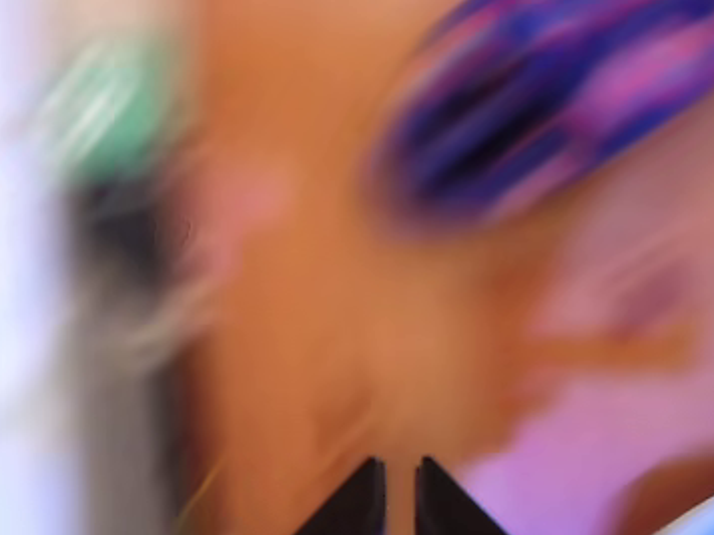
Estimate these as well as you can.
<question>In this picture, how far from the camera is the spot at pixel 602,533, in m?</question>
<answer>0.272 m</answer>
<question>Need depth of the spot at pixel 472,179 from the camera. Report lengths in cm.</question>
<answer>26.5 cm</answer>
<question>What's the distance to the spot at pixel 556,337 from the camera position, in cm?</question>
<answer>27.8 cm</answer>
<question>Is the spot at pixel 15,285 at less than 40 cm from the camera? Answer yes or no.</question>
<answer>Yes</answer>
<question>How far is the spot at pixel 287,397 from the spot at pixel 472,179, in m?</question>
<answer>0.088 m</answer>
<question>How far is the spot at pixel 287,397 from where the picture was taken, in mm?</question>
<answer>282 mm</answer>
